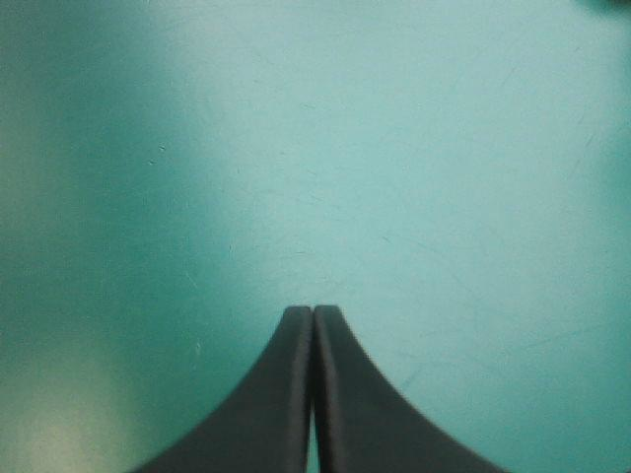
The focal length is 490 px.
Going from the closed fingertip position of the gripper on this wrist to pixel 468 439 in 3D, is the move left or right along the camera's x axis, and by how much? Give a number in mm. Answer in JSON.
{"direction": "right", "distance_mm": 99}

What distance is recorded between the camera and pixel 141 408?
310mm

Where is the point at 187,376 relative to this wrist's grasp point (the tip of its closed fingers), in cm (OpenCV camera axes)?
(-8.2, 7.5, 19.7)

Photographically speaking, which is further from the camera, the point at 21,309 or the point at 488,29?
the point at 488,29

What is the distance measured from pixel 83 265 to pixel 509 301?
294mm

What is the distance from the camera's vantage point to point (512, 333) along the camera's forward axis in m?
0.338

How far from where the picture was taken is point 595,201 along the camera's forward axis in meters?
0.370

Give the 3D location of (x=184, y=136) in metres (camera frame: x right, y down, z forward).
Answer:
(-0.094, -0.057, 0.363)

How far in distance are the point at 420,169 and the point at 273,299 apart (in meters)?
0.146

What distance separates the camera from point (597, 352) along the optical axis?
338 mm

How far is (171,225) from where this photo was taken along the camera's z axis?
0.344 meters

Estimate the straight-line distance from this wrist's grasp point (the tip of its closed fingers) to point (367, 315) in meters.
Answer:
0.221

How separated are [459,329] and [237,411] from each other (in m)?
0.290

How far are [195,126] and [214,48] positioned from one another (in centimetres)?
6.8

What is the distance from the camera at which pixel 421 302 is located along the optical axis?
0.340 metres

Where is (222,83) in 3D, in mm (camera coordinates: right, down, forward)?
(-69, -100, 377)

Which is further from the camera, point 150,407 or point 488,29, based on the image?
point 488,29

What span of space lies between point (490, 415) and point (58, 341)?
0.284 m

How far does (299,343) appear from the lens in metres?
0.096

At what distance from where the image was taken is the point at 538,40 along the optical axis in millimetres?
406

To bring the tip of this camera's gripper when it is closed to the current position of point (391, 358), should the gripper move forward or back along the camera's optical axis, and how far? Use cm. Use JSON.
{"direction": "forward", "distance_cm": 20.8}

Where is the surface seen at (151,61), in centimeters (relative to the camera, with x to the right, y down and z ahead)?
(-12.3, -11.6, 37.8)

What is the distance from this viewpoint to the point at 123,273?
33.2 cm

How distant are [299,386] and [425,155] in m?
0.312
